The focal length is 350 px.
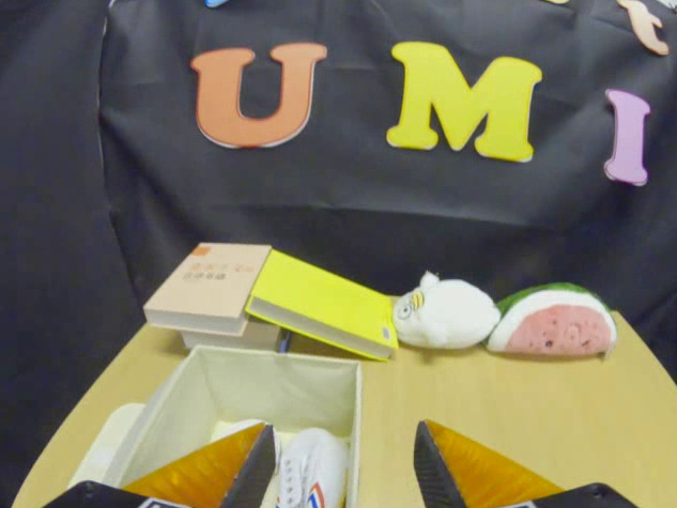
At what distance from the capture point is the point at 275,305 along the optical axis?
50.4 cm

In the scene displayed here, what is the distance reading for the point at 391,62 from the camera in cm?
61.0

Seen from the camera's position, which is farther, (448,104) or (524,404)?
(448,104)

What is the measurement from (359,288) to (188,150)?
519 millimetres

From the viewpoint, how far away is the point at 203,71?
0.623 m

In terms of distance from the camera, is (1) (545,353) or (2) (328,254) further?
(2) (328,254)

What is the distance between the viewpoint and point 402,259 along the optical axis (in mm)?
772

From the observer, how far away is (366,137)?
677 mm

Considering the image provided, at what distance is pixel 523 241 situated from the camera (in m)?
0.736

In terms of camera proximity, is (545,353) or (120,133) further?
(120,133)

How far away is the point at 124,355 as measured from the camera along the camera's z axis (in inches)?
21.55

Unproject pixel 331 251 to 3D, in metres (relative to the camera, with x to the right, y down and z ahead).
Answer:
(-0.017, -0.006, 0.776)

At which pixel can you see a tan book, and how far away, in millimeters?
(209, 286), 548 millimeters

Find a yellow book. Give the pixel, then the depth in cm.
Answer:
(323, 304), 56.9 cm

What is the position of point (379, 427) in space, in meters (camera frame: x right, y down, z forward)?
(0.054, 0.271, 0.414)

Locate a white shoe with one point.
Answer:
[308, 505]

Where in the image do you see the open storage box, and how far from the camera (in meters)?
[342,398], 0.348 meters

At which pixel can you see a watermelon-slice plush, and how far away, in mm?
(556, 321), 511 mm

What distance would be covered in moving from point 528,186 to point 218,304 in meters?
0.694

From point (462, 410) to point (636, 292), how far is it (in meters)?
0.820

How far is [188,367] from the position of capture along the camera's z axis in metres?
0.323

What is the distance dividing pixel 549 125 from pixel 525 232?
30.5 centimetres

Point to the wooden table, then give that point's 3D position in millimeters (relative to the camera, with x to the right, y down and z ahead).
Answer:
(567,419), at (366, 292, 395)
